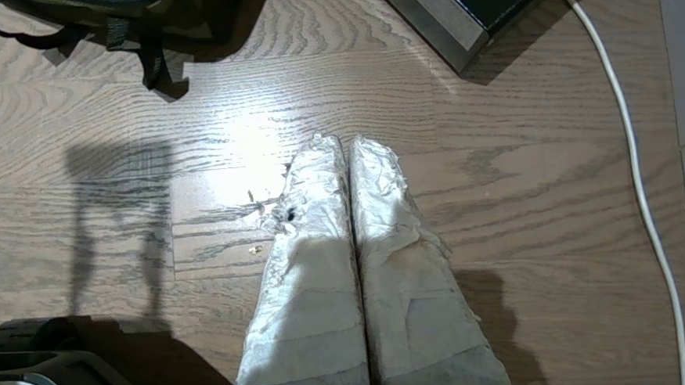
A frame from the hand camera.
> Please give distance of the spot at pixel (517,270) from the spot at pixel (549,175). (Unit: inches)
4.6 in
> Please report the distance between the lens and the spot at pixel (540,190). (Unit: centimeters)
60.7 cm
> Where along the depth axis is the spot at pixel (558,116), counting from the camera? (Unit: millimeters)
611 mm
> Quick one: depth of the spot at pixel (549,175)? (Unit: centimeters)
60.7 cm
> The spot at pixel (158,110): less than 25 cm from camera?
No
